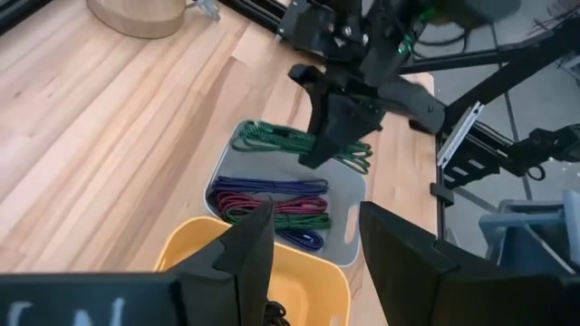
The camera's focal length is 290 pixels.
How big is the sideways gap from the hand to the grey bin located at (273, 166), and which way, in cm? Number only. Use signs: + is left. +4.0
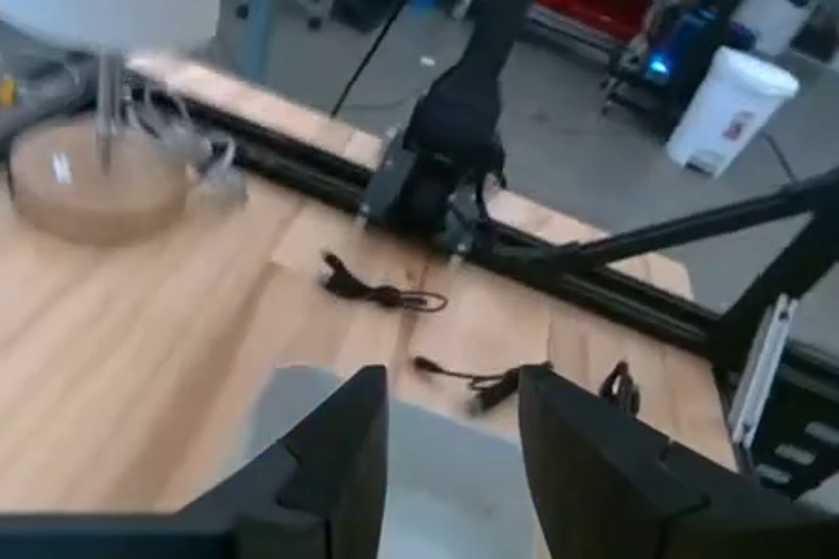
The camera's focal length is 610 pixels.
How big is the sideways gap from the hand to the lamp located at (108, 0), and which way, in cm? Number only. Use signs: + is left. +19.6
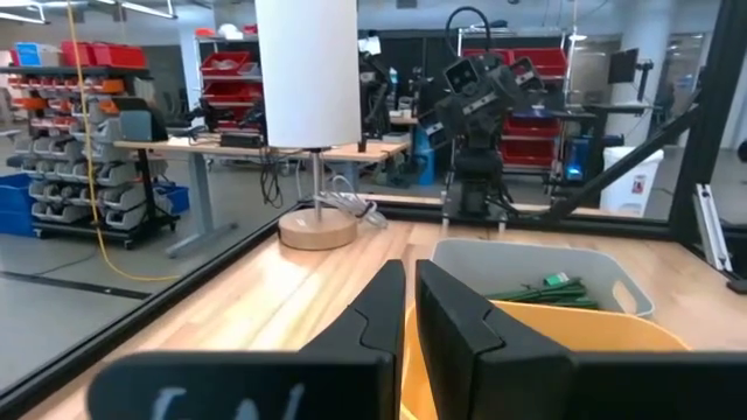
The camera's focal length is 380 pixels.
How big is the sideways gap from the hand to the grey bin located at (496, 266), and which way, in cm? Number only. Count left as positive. -13.4
